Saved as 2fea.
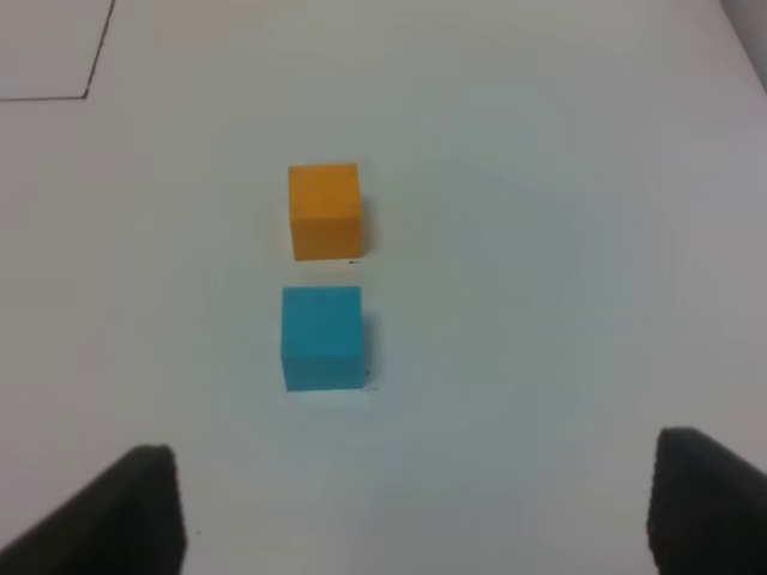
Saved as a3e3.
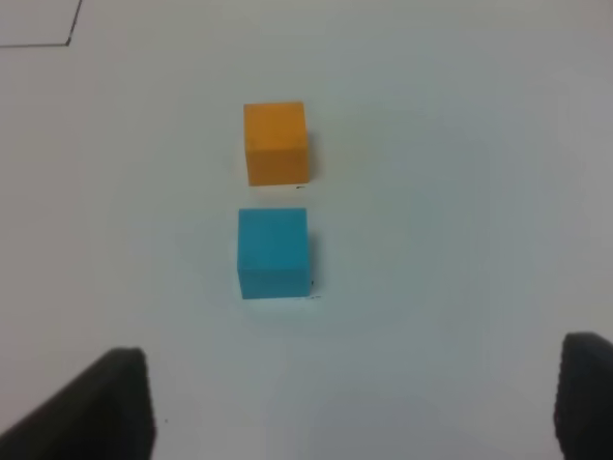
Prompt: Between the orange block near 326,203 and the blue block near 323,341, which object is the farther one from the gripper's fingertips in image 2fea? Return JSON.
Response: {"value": "orange block"}

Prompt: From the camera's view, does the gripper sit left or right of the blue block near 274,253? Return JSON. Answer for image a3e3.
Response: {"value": "right"}

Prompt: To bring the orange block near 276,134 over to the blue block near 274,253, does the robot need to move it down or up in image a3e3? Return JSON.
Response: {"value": "down"}

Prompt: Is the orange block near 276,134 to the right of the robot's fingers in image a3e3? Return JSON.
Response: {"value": false}

